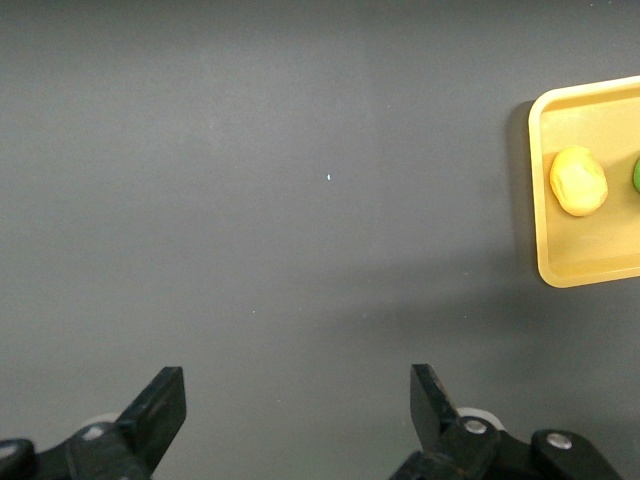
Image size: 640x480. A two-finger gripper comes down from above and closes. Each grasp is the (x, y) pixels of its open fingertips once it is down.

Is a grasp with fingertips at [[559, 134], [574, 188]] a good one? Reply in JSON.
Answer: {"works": false, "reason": "finger_hits_object"}

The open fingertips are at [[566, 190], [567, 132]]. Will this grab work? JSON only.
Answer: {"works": false, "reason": "finger_hits_object"}

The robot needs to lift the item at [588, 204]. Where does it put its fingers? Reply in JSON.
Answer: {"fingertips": [[542, 201], [601, 163]]}

